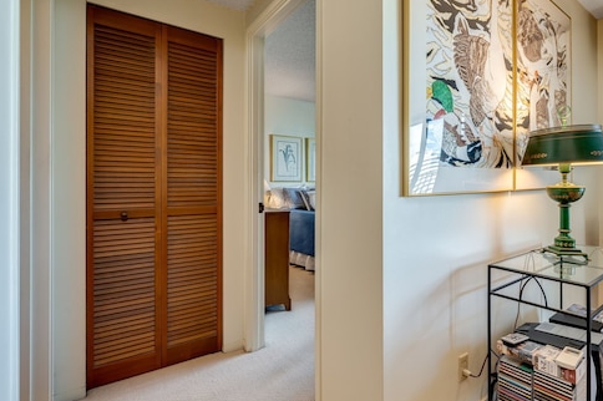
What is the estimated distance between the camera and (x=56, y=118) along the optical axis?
1.81 m

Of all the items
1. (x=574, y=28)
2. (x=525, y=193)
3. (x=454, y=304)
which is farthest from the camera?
(x=574, y=28)

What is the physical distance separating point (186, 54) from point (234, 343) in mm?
1978

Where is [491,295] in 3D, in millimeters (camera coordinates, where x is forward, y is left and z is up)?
(1573, -942, -469)

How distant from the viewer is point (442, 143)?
1.36 meters

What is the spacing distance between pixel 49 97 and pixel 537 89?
2.72m

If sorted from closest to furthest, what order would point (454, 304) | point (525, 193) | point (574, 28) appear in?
1. point (454, 304)
2. point (525, 193)
3. point (574, 28)

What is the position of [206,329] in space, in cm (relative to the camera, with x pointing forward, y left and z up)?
(232, 63, -87)

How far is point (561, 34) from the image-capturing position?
82.5 inches

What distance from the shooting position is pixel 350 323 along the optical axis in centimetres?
138

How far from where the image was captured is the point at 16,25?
991 mm

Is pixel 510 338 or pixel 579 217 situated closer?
pixel 510 338

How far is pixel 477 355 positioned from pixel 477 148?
3.34ft

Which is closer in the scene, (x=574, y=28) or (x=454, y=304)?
(x=454, y=304)

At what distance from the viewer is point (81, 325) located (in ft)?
6.27

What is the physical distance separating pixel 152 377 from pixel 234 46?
85.9 inches

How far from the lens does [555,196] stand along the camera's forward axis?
156 cm

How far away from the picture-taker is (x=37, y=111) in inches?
66.8

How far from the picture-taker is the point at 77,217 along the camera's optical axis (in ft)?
6.18

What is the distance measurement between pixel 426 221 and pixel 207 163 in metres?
1.51

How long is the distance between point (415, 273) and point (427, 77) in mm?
802

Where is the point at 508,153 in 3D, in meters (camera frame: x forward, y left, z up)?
(1.71, -1.14, 0.26)
